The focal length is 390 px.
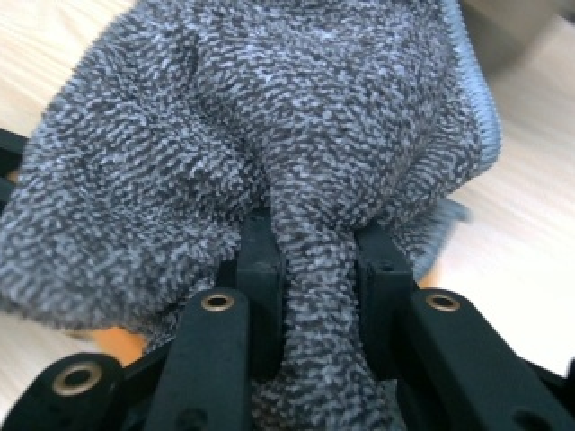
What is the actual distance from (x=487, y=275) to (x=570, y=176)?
0.296ft

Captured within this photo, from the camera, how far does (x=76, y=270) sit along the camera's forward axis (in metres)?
0.081

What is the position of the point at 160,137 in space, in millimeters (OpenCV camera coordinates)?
(-30, -18, 90)

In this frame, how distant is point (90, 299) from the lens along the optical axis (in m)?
0.081

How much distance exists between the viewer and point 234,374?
2.06 inches

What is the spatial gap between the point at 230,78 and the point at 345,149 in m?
0.032

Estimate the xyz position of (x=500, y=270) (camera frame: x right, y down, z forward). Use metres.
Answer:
(0.109, 0.028, 0.205)

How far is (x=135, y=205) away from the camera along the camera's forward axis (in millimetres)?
90

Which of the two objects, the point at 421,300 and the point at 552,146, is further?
the point at 552,146

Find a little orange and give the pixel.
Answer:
(121, 343)

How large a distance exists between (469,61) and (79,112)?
4.14 inches

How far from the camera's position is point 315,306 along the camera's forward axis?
77 millimetres

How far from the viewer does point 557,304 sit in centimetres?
19.8

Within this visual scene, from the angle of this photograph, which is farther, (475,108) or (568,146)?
(568,146)

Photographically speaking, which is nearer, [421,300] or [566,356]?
[421,300]

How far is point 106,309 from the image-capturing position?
83mm

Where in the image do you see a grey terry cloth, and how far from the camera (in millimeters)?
[252, 153], 92 millimeters

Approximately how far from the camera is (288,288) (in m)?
0.081

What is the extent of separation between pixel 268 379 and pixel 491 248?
6.92 inches
